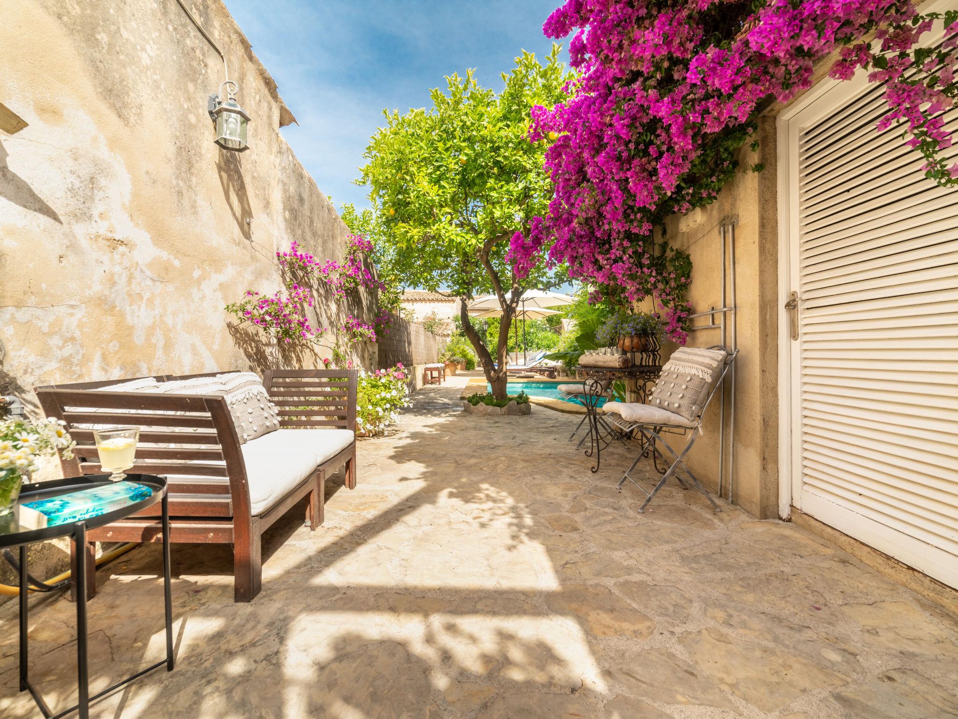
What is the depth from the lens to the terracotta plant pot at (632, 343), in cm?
425.4
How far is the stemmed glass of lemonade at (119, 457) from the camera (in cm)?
133.4
